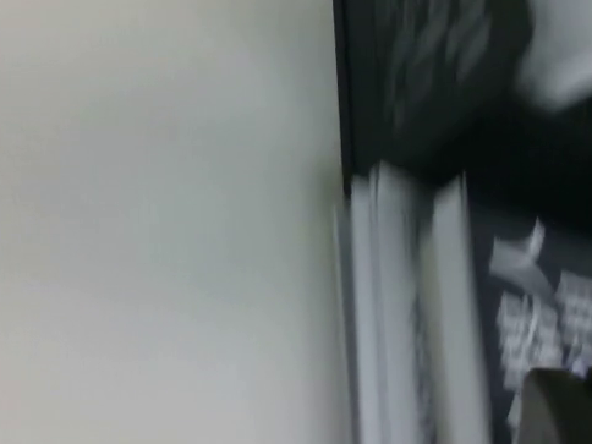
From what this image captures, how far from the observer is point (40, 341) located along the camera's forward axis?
227 mm

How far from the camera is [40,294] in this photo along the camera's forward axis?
0.233 meters

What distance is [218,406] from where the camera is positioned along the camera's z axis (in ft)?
0.825

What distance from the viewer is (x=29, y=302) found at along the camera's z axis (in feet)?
0.754

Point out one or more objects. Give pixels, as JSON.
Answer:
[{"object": "stand", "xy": [429, 40]}]

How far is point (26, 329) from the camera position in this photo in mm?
226

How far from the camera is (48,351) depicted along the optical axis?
227 mm

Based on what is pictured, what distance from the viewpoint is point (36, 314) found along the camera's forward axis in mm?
229
